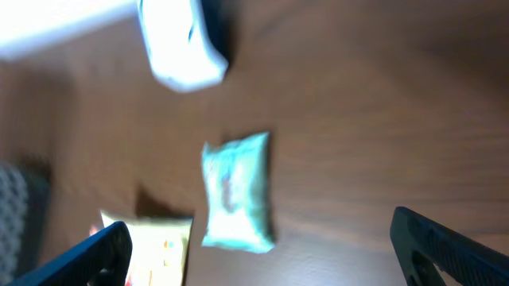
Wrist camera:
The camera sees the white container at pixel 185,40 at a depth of 11.7 inches.
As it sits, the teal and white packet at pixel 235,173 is 1.1 inches tall.
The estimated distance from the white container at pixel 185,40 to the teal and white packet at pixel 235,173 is 6.5 inches.
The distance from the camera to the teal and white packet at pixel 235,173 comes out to 11.6 inches.
